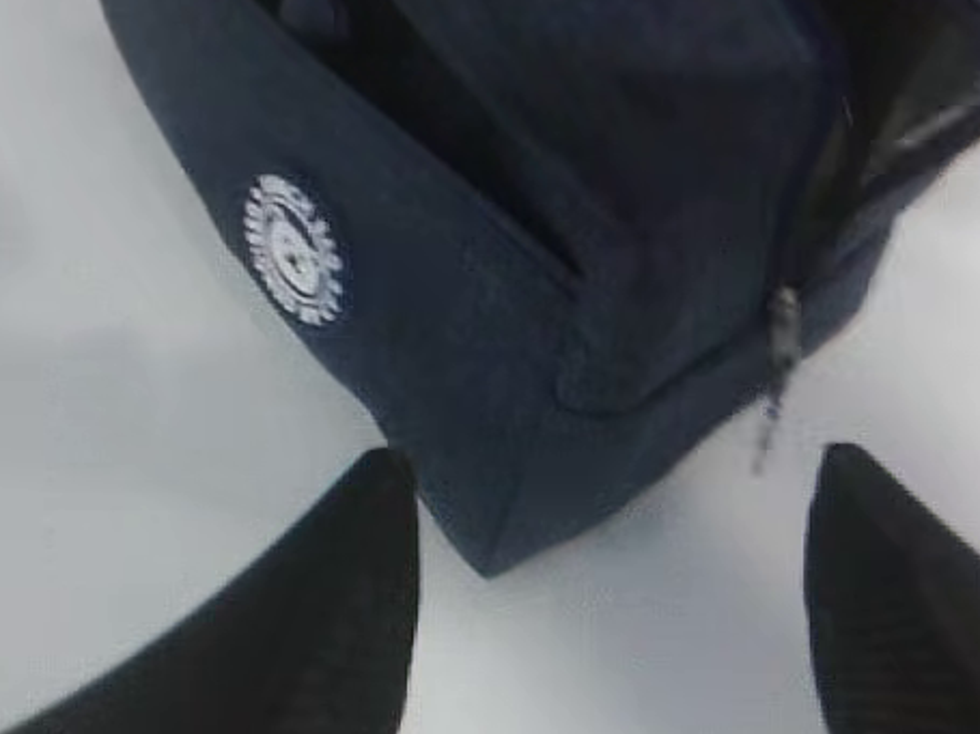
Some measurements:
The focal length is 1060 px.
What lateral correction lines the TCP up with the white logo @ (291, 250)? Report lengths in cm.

Maybe 6.9 centimetres left.

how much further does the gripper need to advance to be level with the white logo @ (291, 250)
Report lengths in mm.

Estimated 115 millimetres.

